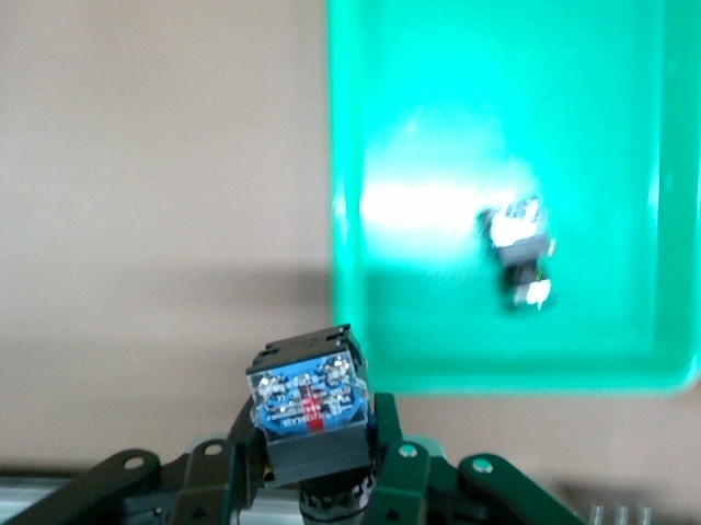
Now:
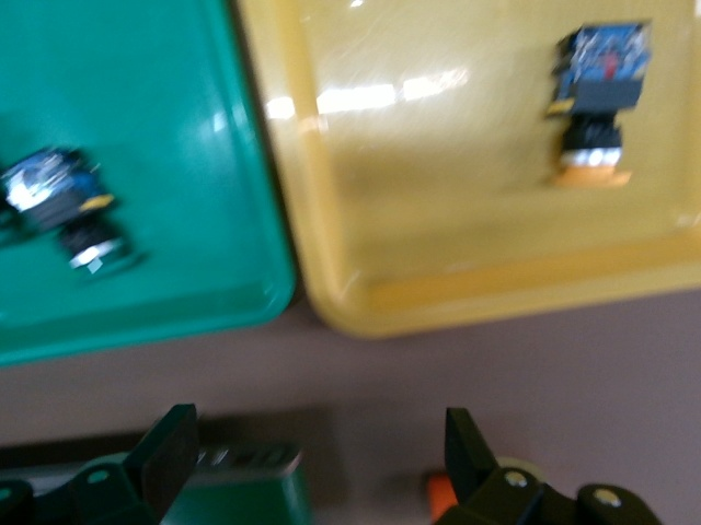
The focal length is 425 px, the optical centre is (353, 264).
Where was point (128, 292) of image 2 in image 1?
[522, 339]
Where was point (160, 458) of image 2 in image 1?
on the gripper
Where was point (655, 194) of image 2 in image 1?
out of view
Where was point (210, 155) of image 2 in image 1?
[635, 234]
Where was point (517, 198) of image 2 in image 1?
out of view
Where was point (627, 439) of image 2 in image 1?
out of view
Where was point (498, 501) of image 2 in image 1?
on the gripper
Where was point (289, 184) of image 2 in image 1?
out of view
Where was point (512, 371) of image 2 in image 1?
out of view
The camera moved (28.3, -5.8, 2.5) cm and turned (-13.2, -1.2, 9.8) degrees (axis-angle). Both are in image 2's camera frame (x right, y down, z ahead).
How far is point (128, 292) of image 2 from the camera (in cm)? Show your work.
In image 1: (522, 339)
Lens distortion: small
Corrected for the turn = (522, 339) rotated by (13.2, 1.2, -9.8) degrees = (533, 210)
Parallax in x = 533 - 128 = 405 px
Pixels from centre = 533 - 353 = 180 px
Depth = (focal length * move right - pixels from centre * move ahead) / parallax = (425 * 28.3 - 180 * 2.5) / 405 = (12027.5 - 450) / 405 = 11577.5 / 405 = 28.6 cm
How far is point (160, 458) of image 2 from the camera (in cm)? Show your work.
In image 1: it moves with the camera, so can't triangulate
Depth ~ 12.1 cm
